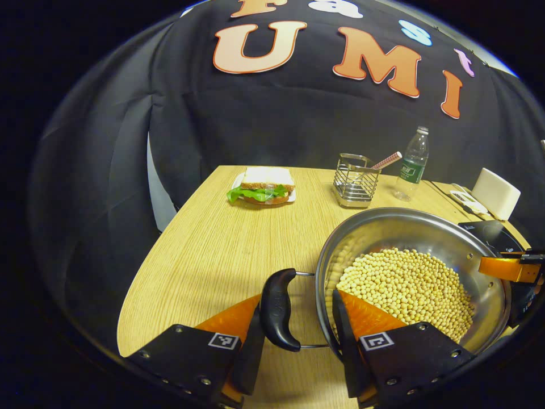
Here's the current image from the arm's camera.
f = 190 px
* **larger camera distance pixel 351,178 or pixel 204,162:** pixel 204,162
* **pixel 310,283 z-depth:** 20 cm
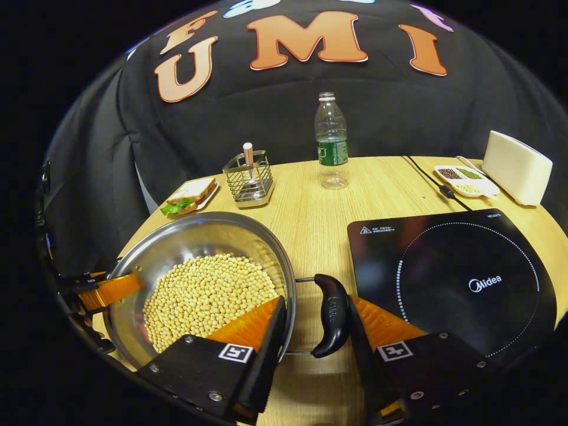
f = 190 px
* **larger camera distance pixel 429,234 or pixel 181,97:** pixel 181,97
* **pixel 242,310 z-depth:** 18 cm
